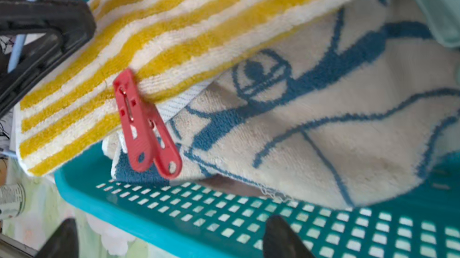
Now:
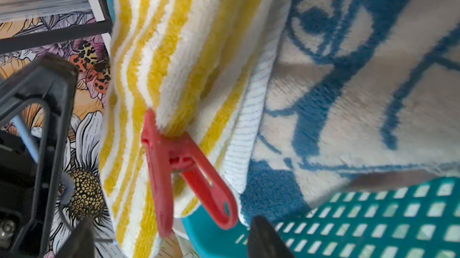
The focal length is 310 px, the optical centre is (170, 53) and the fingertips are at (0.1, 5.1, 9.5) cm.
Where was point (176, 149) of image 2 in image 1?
[148, 112]
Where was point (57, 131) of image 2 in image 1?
[50, 59]
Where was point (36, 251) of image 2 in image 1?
out of view
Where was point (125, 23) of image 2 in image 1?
out of view
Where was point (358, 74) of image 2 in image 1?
[259, 116]
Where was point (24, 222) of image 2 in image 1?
out of view
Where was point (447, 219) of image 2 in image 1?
[251, 219]
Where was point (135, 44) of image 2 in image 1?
[152, 21]
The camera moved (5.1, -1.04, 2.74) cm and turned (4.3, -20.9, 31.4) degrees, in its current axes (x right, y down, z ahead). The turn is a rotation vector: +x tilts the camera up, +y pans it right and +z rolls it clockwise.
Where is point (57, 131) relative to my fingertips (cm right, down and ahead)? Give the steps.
In image 1: (50, 59)
Lens distortion: small
With the camera's turn undone = (50, 59) rotated by (-4.3, 20.9, -31.4) degrees = (188, 109)
Disparity in x = 188 - 57 = 131 px
Pixels from centre = 188 - 170 = 18 px
Depth = (focal length * move right - pixels from centre * move ahead) / disparity = (310 * 5.1 - 18 * 2.74) / 131 = (1581 - 49.32) / 131 = 1531.68 / 131 = 11.7 cm
Right of the camera = (x - centre x) * depth / focal length = (57 - 170) * 11.7 / 310 = -4.3 cm
Down from the camera = (y - centre y) * depth / focal length = (131 - 53) * 11.7 / 310 = 2.9 cm
Offset = (right, down, depth) - fingertips = (-4.3, 2.9, 11.7) - (0.1, 5.1, 9.5) = (-4.4, -2.2, 2.2) cm
Would the fingertips close on that exact spot? no
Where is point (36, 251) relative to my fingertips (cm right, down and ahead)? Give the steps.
In image 1: out of view, so can't triangulate
Depth by eye ≈ 13.1 cm
Right of the camera ≈ -5.7 cm
Down from the camera ≈ 7.8 cm
Offset = (right, down, depth) - fingertips = (-5.7, 7.8, 13.1) - (0.1, 5.1, 9.5) = (-5.8, 2.7, 3.6) cm
Would the fingertips close on that exact spot? no
